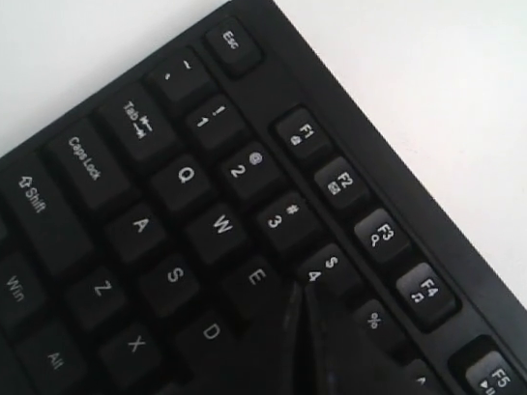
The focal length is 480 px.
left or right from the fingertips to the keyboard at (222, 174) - left
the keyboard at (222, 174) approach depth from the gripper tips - 1.4 in
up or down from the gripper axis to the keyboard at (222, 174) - up
